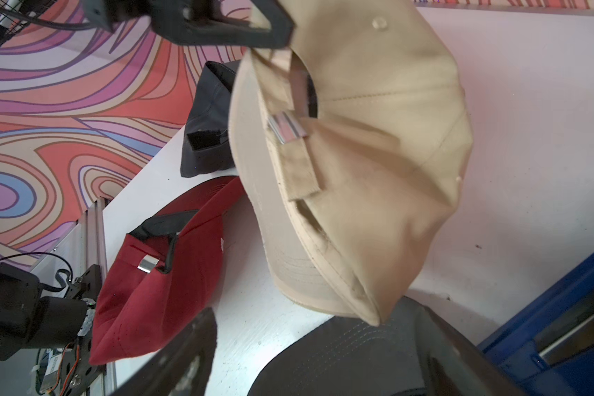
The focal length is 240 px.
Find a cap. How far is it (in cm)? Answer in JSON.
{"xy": [162, 277], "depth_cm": 19.6}
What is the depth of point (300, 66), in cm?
16.6
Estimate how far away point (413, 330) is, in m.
0.19
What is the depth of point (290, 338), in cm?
24.7
